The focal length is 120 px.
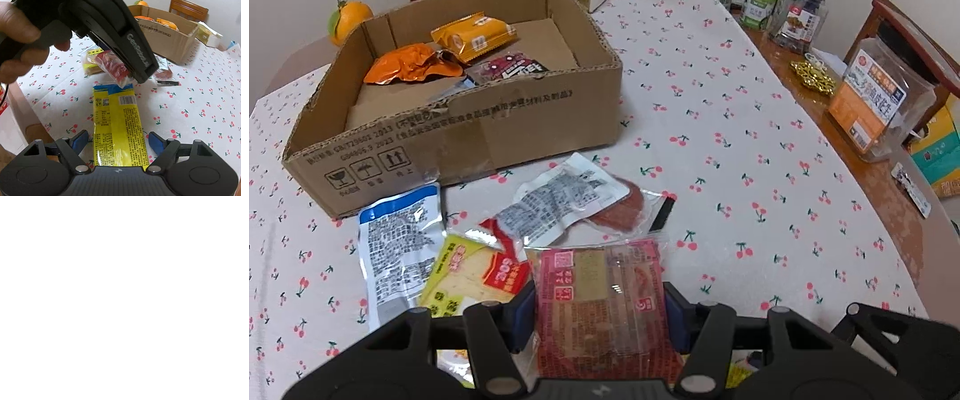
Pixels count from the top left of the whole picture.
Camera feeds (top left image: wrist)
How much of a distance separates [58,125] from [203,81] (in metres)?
0.299

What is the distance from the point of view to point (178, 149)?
7.9cm

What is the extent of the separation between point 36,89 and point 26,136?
0.100 metres

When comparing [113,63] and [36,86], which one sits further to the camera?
[36,86]

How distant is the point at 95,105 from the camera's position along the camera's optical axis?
6.33 inches

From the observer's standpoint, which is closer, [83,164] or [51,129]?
[83,164]

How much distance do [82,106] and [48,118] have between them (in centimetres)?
5.9

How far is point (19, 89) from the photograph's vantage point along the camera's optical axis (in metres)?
0.200

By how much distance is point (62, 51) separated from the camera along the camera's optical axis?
278 mm

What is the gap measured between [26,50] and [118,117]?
0.401 ft

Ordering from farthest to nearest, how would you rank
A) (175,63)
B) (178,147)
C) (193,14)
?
(193,14) → (175,63) → (178,147)

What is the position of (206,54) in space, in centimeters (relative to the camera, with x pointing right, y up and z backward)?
(28.4, 14.7, -31.4)

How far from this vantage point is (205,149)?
2.57 inches

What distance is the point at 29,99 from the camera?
7.34 inches

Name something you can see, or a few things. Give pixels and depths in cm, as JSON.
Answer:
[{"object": "long yellow packet", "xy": [118, 123], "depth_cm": 14.2}]

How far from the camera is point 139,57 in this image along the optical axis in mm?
80

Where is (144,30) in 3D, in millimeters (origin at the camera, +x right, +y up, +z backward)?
(55, 155, -245)

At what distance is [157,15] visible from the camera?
1.300ft
